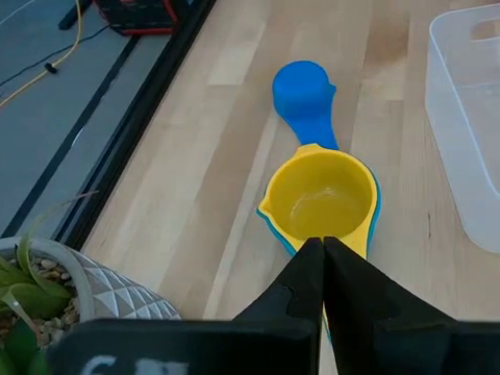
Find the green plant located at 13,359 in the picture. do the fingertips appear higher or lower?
higher
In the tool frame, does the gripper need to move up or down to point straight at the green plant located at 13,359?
down
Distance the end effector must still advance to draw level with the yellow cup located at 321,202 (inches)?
6.0 in
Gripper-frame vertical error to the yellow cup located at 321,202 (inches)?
1.8 in down
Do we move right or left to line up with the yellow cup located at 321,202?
right
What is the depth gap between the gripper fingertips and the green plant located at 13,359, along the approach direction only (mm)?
11 mm
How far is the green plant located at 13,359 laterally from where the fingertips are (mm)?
126 mm left
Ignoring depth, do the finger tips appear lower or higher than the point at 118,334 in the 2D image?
higher
